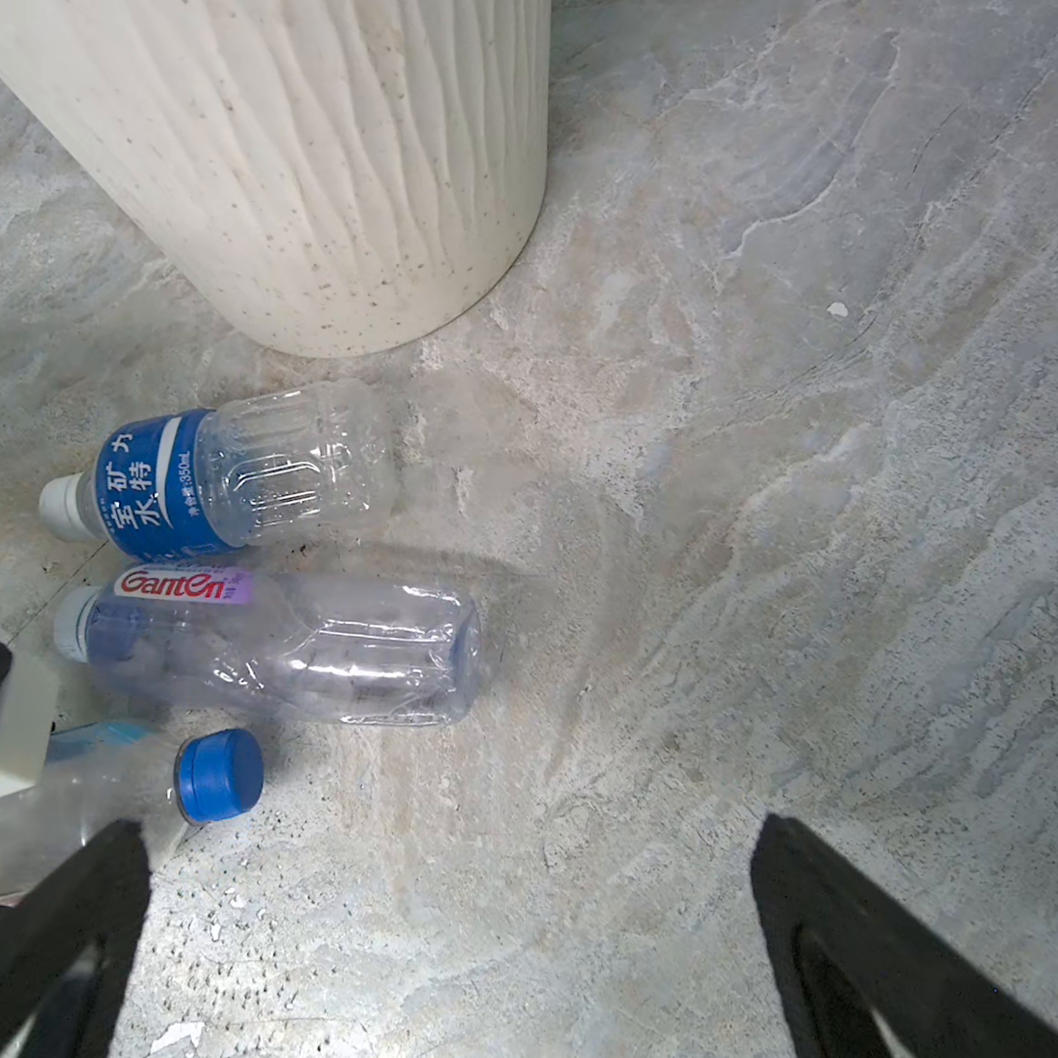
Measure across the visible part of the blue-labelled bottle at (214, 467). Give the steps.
Actual size ~ 5.9 cm
Edge pixels: (202, 409), (232, 550)
Apparent size = sqrt((232 - 202)**2 + (550 - 409)**2) = 144 px
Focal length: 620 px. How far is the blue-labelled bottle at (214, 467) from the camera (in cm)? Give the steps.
Distance = focal length * actual size / apparent size = 620 * 5.9 / 144 = 25.4 cm
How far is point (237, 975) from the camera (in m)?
0.243
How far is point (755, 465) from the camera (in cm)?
27.3
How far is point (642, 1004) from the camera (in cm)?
21.5
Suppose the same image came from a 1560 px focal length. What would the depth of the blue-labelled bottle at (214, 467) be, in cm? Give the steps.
Distance = focal length * actual size / apparent size = 1560 * 5.9 / 144 = 63.9 cm
